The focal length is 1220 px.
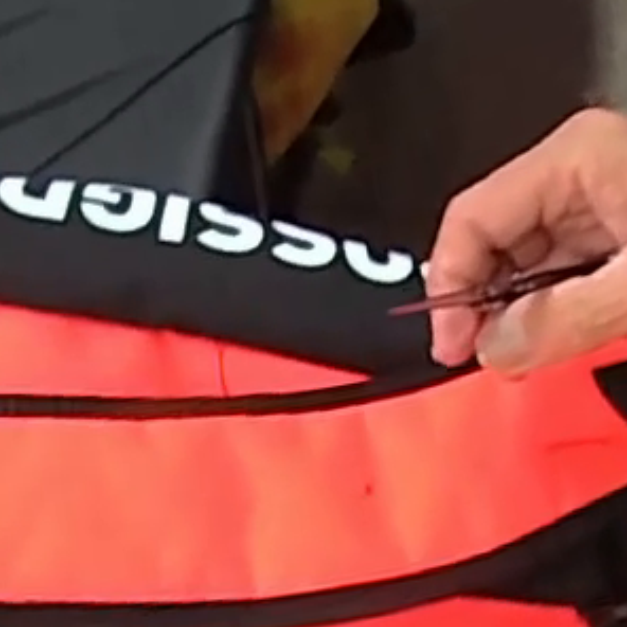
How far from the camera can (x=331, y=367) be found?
1.428ft

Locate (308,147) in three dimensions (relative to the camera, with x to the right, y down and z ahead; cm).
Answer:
(-0.5, -17.0, 123.8)

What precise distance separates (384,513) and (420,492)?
0.014 metres

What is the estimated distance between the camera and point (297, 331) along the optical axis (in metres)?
0.440

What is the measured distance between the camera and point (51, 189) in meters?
0.442

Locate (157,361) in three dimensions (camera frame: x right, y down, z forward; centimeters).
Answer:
(-5.4, 1.6, 42.5)

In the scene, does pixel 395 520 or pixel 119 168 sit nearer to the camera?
pixel 395 520

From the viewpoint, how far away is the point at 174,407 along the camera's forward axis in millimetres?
395

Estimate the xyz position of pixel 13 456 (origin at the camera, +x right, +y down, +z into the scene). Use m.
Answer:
(-0.091, 0.043, 0.373)

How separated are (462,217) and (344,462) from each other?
0.296 feet

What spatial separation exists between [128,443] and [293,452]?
0.053 meters

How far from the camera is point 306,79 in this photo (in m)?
0.965

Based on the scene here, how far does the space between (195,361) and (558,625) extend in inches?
5.86

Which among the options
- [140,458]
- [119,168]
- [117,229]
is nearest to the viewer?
[140,458]

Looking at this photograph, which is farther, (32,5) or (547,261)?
(32,5)

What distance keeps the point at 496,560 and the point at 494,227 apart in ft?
0.346

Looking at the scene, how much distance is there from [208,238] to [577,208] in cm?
14.4

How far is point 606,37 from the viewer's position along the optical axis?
1581 mm

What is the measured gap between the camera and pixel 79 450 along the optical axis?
378 mm

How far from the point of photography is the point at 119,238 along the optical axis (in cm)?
43.9

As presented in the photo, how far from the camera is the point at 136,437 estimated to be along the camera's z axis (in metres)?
0.384

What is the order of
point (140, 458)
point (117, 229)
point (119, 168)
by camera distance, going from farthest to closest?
point (119, 168) > point (117, 229) > point (140, 458)

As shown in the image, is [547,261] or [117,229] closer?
[547,261]
